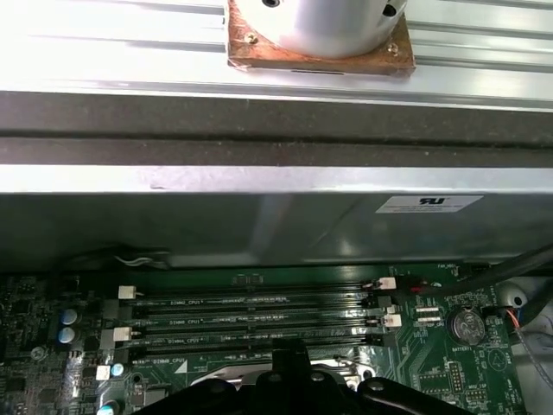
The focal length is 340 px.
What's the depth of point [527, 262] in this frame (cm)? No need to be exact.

The depth is 14 cm.

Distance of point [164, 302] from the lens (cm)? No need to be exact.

It's about 19 cm away.

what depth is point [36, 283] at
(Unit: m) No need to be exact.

Maybe 0.19 m.

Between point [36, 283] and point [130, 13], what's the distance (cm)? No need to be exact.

approx 22 cm

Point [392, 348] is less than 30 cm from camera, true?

Yes.

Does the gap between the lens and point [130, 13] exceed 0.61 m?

No.

